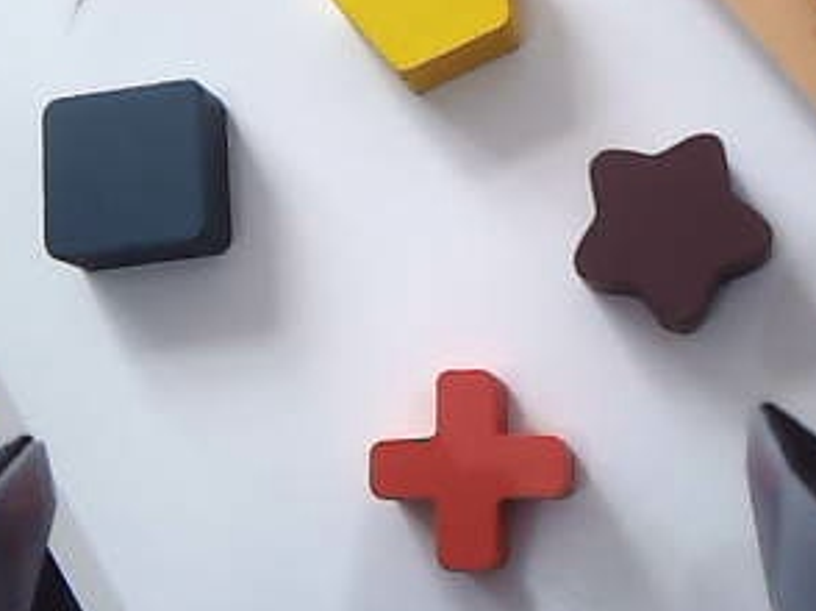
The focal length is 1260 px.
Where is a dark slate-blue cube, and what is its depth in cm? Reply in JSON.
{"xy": [134, 154], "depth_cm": 24.8}
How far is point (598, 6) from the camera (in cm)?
24.7
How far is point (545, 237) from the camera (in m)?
0.244
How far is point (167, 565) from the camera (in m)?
0.255
